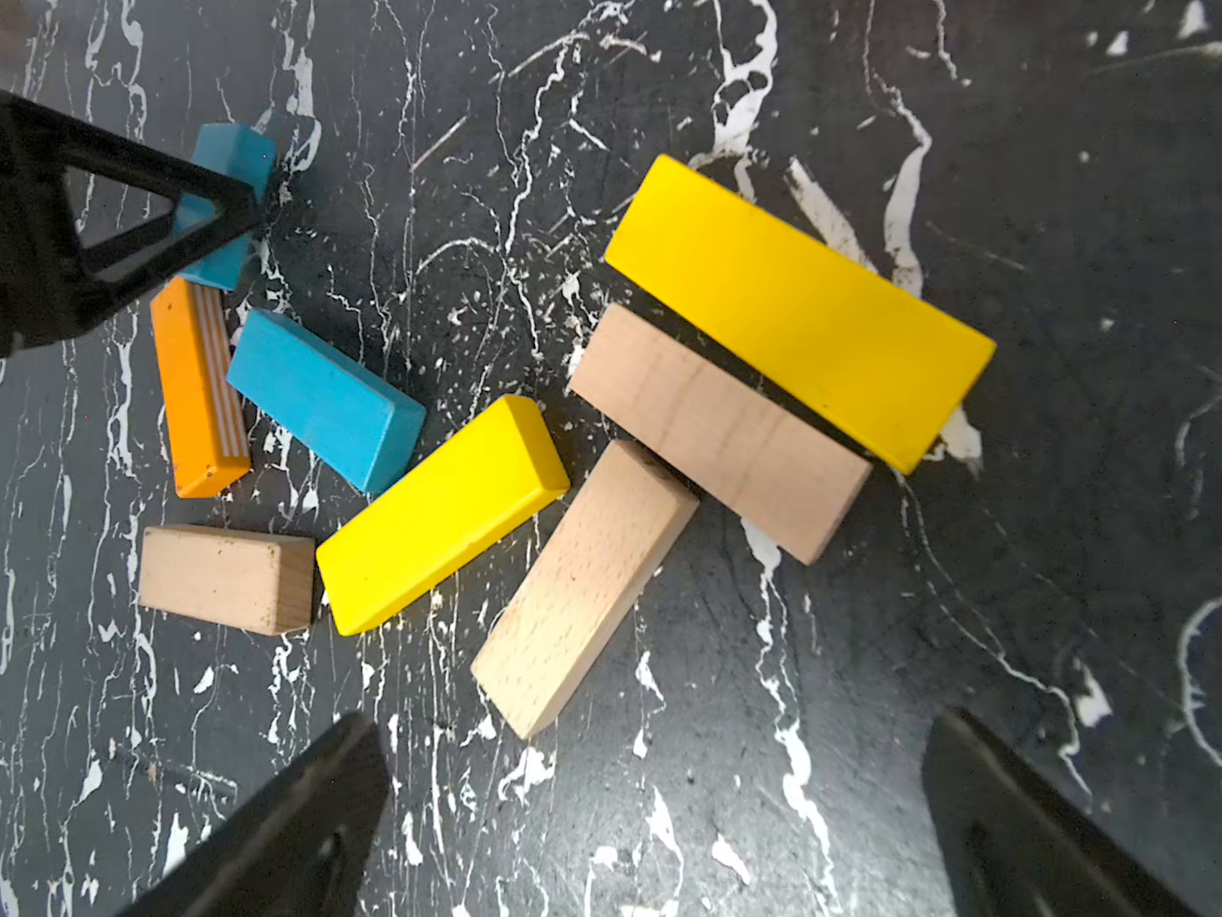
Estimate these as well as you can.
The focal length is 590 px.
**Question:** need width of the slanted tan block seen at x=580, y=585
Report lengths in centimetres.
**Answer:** 2.7 cm

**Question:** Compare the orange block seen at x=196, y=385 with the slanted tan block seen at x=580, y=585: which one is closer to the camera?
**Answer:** the slanted tan block

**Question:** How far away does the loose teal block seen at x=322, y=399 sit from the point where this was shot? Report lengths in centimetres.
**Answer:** 20.4 cm

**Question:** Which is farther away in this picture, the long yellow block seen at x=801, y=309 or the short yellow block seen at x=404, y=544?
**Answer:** the short yellow block

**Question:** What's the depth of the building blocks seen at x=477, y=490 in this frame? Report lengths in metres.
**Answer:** 0.170 m

